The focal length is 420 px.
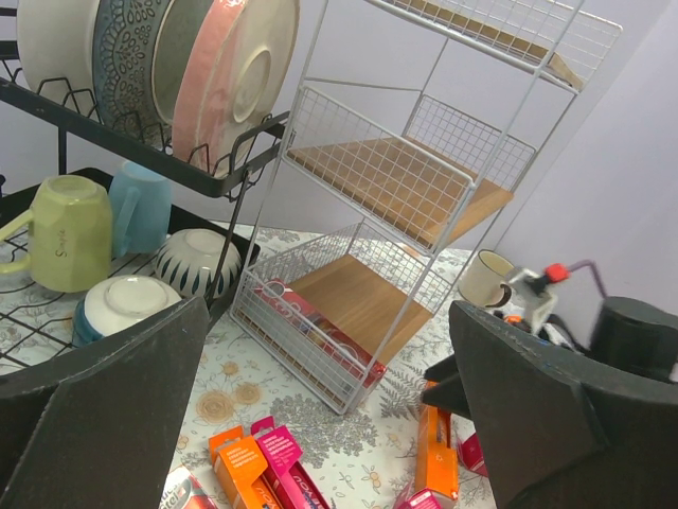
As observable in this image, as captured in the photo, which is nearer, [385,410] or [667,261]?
[385,410]

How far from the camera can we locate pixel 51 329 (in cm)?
42.7

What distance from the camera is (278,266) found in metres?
0.610

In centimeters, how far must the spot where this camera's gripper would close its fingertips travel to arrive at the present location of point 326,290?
51.4

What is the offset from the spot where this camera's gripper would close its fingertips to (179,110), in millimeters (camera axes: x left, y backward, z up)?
(110, -154, 126)

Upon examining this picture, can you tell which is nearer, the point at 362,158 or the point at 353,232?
the point at 362,158

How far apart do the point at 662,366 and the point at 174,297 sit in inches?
18.75

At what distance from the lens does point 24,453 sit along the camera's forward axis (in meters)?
0.063

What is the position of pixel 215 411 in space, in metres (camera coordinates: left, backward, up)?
(0.122, -0.439, -0.163)

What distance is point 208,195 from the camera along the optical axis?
32.8cm

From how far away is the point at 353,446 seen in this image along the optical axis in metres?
0.466

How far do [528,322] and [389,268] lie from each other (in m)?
0.397

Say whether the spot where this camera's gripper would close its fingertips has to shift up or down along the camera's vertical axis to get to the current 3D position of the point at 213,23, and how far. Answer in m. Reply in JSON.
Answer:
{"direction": "up", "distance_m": 0.180}

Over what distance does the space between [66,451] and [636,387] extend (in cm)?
9.9

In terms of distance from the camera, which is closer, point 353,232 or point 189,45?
point 189,45

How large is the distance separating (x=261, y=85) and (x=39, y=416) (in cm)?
39.6

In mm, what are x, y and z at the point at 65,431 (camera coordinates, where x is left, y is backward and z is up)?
(46, -72, -30)

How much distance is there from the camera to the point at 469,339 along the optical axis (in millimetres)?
128

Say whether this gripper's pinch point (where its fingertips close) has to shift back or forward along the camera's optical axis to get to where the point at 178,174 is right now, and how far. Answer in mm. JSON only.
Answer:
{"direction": "forward", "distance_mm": 176}

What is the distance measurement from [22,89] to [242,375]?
0.346 m

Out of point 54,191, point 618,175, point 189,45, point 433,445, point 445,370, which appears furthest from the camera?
point 618,175

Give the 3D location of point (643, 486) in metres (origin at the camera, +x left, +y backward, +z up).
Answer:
(-0.046, -0.061, -0.034)

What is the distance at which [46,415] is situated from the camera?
67 mm

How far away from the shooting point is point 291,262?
67.9 centimetres

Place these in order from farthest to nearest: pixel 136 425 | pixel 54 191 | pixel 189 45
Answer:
pixel 54 191 > pixel 189 45 > pixel 136 425

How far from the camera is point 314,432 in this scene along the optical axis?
1.519 ft

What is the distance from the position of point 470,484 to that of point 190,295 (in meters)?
0.405
